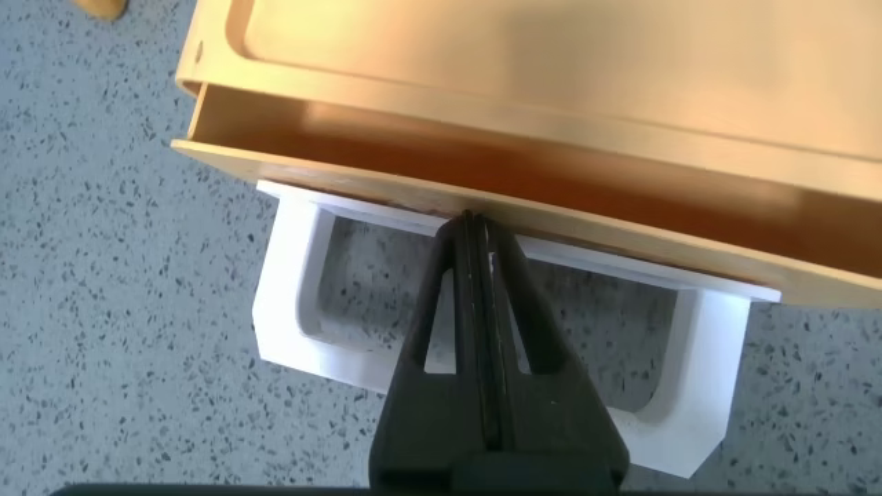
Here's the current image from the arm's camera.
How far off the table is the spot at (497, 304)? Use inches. 3
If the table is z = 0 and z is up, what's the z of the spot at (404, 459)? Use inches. 4
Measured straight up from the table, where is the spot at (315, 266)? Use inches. 1
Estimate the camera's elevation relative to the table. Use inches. 7
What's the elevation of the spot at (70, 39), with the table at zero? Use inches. 0
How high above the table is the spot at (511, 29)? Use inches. 3
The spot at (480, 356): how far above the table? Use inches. 4
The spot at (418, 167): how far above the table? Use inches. 2
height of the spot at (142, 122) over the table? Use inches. 0
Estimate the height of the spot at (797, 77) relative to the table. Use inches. 3
